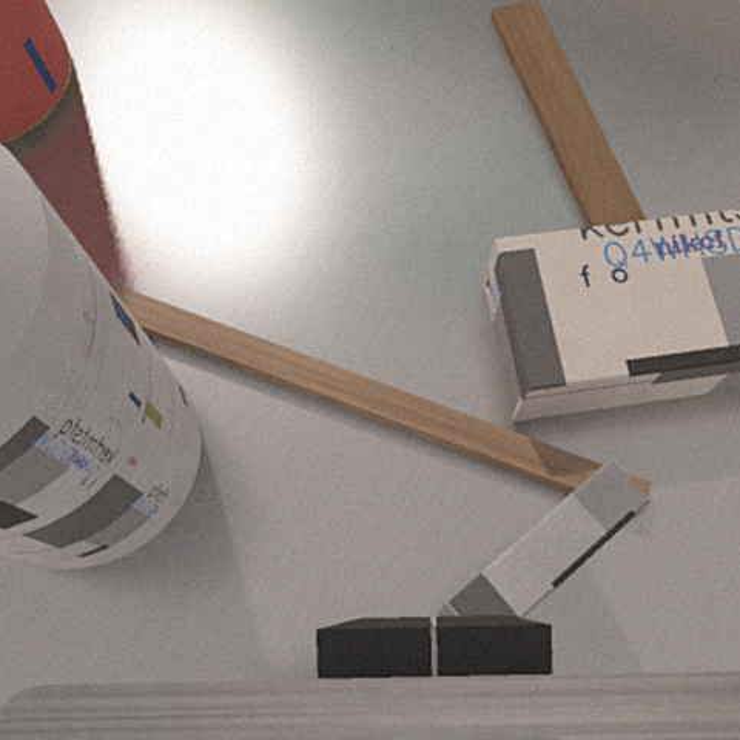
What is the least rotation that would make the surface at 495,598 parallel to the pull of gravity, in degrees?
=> About 90°.
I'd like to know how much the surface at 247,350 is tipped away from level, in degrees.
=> About 0°.
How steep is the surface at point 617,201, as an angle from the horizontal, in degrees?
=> About 0°.
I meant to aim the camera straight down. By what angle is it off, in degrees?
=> About 21°.
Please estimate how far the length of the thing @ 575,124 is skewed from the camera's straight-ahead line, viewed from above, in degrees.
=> About 14°.
